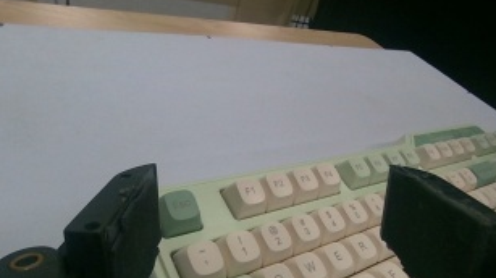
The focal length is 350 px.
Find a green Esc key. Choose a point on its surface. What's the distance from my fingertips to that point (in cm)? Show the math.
Where the fingertips would meet: at (267, 189), depth ≈ 11.2 cm
Green Esc key: at (180, 210), depth ≈ 15.3 cm
Forward = object depth - fingertip depth = 15.3 - 11.2 = 4.1 cm
Right of the fingertips ≈ -3.4 cm
Down from the fingertips ≈ 1.0 cm
Straight-line distance = √(forward² + right² + down²) = √(4.1² + (-3.4)² + 1.0²) = 5.4 cm
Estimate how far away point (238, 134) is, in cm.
27.5
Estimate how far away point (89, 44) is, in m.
0.308
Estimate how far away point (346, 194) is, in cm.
21.2
